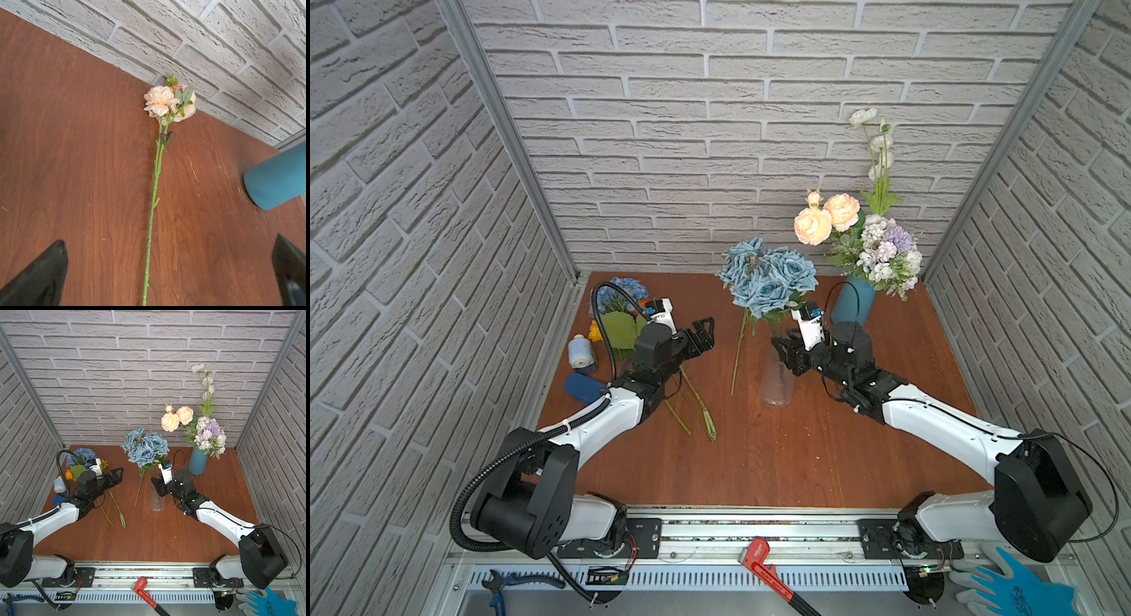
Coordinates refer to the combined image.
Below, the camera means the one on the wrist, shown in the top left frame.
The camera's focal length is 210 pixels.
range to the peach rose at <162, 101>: 40.4 cm
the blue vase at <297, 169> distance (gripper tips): 42.5 cm
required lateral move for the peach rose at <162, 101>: left
